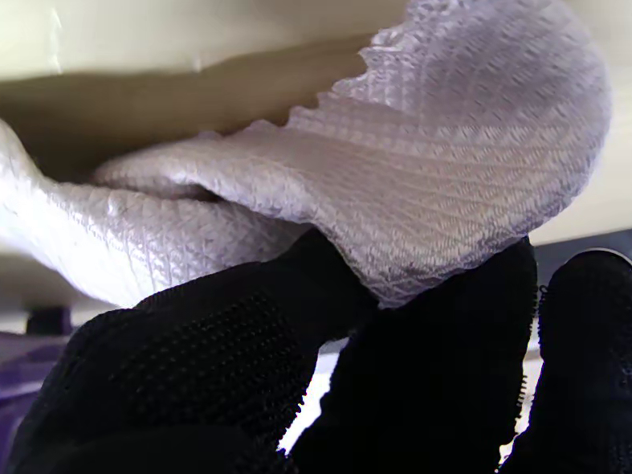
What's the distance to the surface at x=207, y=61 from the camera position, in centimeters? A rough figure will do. About 10 centimeters from the camera.
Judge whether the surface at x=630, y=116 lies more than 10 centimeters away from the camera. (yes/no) Yes
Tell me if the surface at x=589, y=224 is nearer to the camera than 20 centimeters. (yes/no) No
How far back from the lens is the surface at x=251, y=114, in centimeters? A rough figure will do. Somewhere near 12 centimeters.
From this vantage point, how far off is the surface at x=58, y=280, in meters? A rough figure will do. Looks like 0.27 meters.
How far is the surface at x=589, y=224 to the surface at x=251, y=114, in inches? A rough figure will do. Somewhere around 16 inches.
